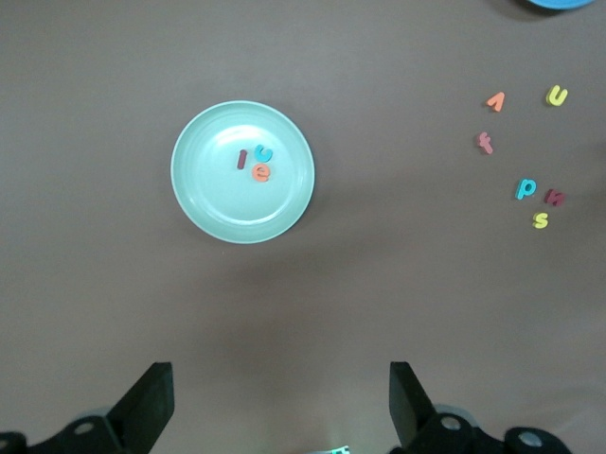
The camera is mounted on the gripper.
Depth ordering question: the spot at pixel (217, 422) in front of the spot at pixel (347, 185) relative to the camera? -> Nope
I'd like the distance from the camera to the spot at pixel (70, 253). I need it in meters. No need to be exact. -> 0.55
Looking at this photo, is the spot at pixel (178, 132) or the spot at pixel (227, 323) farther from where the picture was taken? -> spot at pixel (227, 323)
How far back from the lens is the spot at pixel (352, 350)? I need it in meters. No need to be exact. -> 0.62
